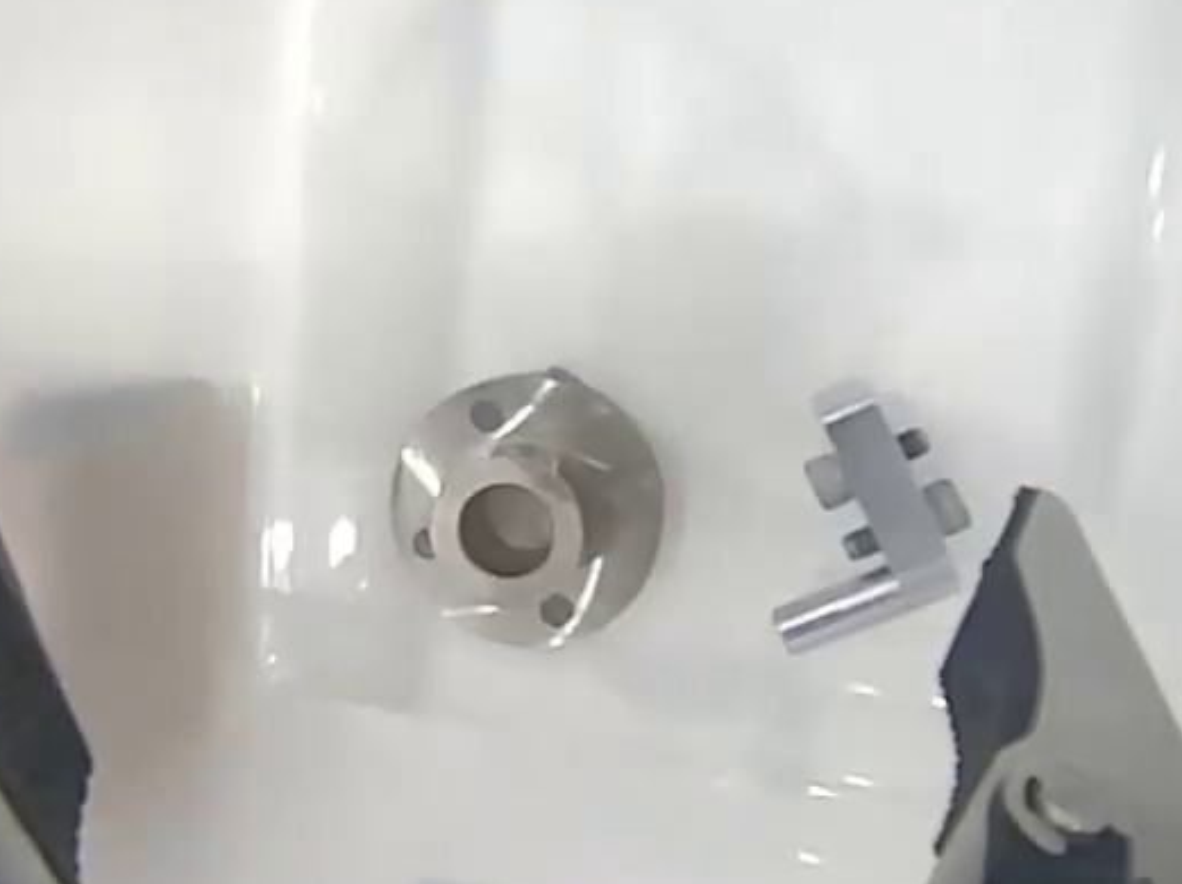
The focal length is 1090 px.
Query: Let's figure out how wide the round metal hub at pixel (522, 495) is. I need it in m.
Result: Roughly 0.050 m
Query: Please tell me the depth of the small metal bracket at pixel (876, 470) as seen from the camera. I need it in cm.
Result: Roughly 19.2 cm
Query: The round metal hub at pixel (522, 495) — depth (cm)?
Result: Roughly 20.5 cm
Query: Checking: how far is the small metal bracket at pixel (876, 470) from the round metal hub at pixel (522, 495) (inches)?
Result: Roughly 2.5 in
